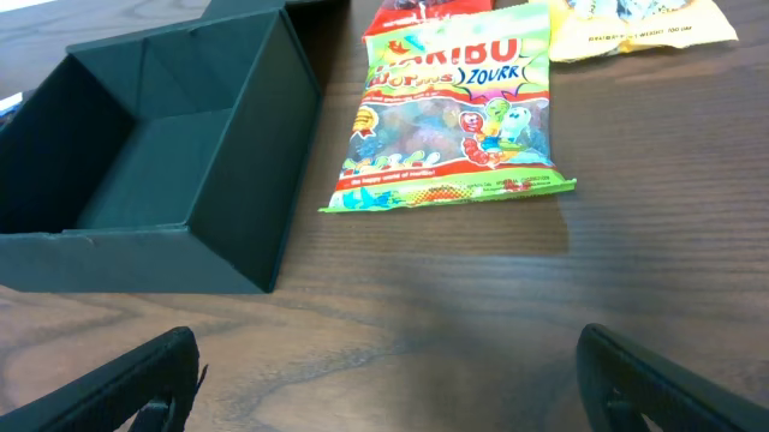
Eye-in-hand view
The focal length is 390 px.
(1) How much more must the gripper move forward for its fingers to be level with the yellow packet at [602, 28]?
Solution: About 21.9 centimetres
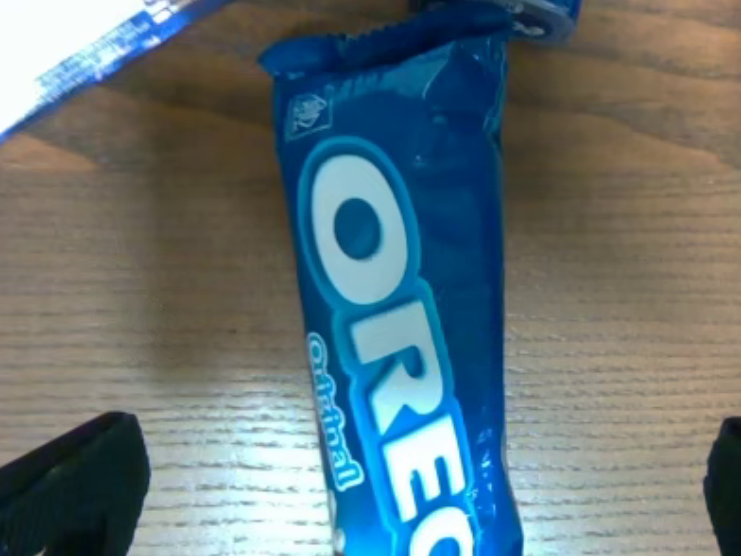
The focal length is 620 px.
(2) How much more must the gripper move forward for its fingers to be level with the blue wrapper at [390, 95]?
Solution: About 4.7 centimetres
